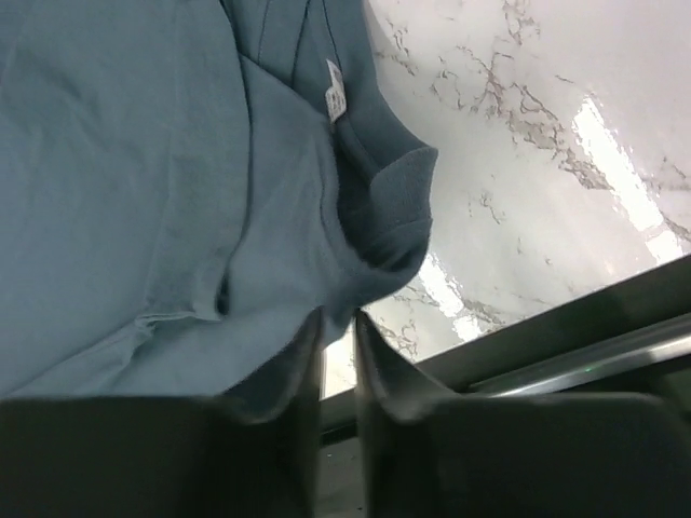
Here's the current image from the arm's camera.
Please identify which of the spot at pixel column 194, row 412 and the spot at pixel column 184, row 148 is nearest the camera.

The spot at pixel column 194, row 412

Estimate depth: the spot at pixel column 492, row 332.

Approximately 25.5cm

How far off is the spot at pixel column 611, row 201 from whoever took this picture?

Approximately 20.4cm

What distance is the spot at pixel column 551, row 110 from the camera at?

Approximately 20.1cm

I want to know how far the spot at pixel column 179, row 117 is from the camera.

Approximately 27.3cm

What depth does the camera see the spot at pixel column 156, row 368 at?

Approximately 36.1cm

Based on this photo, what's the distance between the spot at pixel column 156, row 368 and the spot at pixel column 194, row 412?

Approximately 36.9cm

